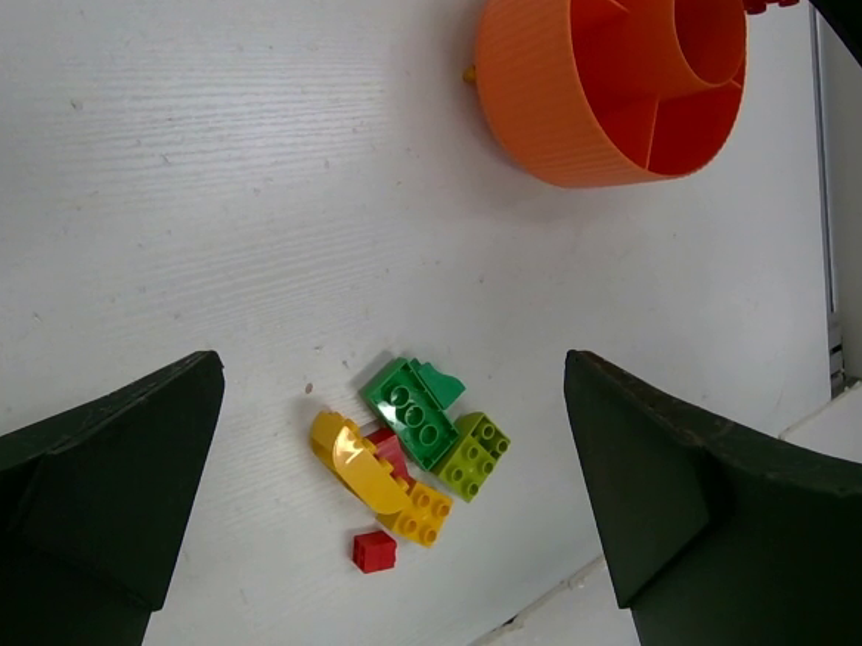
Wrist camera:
Current distance from fingertips to the green brick at column 399, row 394 (centimetres)?
18.6 centimetres.
am i left of the small red lego at column 372, row 553
No.
